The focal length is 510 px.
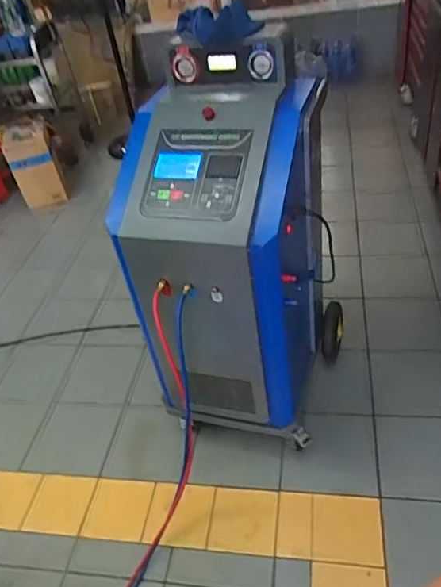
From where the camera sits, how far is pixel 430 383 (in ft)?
6.007

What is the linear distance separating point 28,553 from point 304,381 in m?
1.028

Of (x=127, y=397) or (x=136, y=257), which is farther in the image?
(x=127, y=397)

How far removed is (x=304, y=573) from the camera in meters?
1.400

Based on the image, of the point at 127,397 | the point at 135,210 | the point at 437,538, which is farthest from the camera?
the point at 127,397

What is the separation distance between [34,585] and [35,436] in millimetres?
504

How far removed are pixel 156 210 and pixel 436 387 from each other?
3.993 ft

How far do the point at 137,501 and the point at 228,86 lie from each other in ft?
4.302

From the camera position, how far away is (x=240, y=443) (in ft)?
5.597

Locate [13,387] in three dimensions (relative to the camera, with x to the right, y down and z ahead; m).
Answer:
(-0.851, 0.386, 2.112)

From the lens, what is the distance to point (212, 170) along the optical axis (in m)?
1.193

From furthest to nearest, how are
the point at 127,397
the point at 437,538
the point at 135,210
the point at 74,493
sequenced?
the point at 127,397 > the point at 74,493 > the point at 437,538 > the point at 135,210

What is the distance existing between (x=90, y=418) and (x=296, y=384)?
0.759 meters

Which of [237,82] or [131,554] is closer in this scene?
[237,82]

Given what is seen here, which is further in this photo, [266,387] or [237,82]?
[266,387]

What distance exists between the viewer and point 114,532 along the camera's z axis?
167.5 centimetres

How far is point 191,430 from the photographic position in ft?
5.535

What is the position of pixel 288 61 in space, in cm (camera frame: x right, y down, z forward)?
(15.6, -53.3, 119.1)

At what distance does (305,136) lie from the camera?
4.251 ft

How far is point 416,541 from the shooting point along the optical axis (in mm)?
1410

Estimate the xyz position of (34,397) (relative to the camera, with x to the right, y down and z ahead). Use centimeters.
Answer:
(-76.3, 42.8, 211.1)

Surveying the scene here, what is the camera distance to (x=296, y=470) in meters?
1.689

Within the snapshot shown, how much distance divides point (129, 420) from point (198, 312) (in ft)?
2.328
